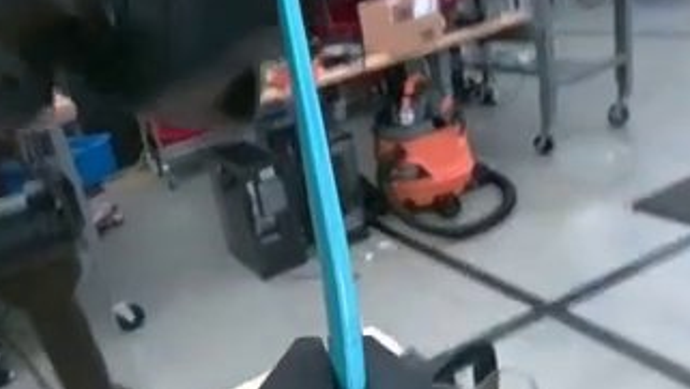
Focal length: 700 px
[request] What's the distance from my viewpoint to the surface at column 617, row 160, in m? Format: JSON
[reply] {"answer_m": 3.60}
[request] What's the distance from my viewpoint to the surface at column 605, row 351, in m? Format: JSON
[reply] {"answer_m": 2.21}
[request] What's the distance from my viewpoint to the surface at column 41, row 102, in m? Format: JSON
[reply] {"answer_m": 0.17}
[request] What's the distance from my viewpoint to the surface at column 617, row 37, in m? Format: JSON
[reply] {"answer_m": 4.15}
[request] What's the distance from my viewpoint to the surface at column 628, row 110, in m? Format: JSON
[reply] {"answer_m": 4.21}
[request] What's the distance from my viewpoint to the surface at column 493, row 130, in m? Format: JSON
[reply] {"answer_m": 4.36}
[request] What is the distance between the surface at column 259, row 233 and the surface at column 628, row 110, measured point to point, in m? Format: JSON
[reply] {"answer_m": 2.40}
